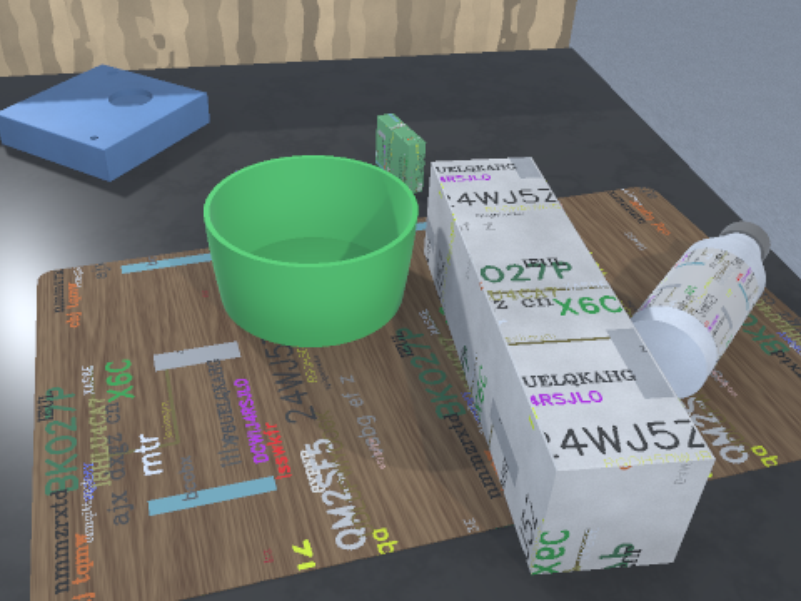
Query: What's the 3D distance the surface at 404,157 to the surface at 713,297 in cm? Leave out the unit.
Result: 25
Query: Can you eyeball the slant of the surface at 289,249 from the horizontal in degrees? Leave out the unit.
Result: 0
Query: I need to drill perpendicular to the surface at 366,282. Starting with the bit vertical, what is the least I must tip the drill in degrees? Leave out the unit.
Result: 86
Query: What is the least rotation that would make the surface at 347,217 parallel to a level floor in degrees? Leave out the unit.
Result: 84
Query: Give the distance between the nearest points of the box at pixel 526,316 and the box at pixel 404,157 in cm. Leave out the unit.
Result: 8
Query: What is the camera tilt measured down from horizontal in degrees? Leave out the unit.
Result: 37
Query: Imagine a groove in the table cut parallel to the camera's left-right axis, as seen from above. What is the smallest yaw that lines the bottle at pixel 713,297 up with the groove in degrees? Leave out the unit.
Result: 55
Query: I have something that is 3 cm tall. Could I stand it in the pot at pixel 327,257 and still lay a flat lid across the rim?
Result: yes
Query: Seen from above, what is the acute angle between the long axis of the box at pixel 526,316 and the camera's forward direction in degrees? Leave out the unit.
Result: 12
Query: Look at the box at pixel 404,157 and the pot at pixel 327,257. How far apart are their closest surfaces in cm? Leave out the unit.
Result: 7
